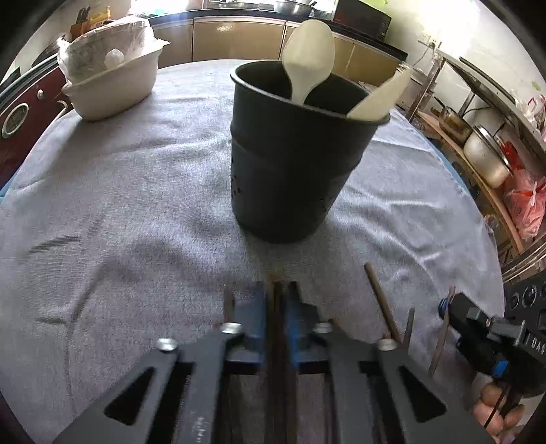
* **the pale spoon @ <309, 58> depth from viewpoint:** 90 millimetres
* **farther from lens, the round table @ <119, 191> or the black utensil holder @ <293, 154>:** The round table
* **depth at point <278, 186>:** 104 millimetres
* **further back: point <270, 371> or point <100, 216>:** Point <100, 216>
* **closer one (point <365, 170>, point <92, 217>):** Point <92, 217>
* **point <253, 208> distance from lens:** 127 millimetres
